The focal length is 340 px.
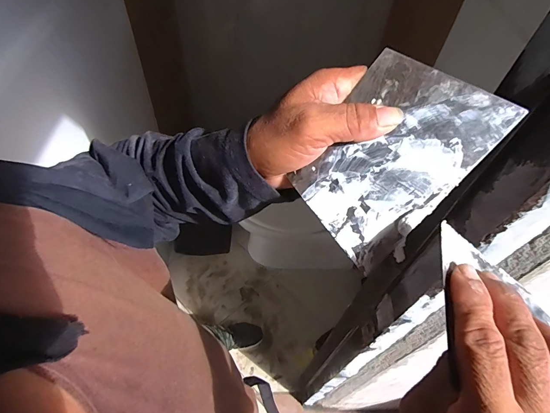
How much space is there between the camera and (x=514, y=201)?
283 millimetres

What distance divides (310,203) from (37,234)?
189 mm

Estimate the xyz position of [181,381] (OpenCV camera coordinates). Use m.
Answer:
(-0.078, 0.146, 0.280)

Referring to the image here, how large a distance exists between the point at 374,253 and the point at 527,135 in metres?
0.166

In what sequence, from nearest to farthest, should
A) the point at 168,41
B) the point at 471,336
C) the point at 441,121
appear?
the point at 471,336
the point at 441,121
the point at 168,41

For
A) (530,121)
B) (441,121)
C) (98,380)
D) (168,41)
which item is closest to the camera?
(98,380)

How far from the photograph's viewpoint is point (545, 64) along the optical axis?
0.251m

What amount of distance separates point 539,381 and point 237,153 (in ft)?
0.713

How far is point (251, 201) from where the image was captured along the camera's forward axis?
0.297m

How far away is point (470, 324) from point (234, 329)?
4.998 ft

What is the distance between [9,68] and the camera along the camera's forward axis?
622 mm

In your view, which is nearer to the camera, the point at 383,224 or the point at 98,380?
the point at 98,380

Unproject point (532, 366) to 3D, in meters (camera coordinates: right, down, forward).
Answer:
(0.125, 0.078, 0.165)

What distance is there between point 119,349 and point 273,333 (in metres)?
1.515

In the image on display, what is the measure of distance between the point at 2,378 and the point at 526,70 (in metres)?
0.394

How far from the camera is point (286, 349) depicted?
5.184ft

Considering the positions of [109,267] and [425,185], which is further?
[109,267]

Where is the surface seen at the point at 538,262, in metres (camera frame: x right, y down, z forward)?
(0.266, 0.057, 0.342)

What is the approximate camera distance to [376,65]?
238mm

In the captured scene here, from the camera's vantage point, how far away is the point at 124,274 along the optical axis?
0.291m

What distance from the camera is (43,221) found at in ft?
0.758

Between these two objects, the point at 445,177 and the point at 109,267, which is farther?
the point at 109,267

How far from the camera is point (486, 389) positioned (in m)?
0.159
